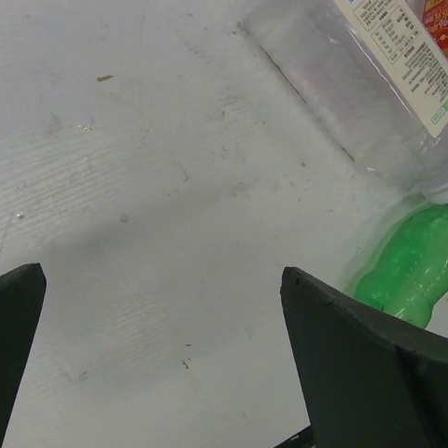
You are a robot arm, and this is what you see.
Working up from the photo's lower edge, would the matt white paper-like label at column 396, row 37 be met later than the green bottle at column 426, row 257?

Yes

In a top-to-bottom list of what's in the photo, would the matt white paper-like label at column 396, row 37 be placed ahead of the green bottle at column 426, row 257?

Yes

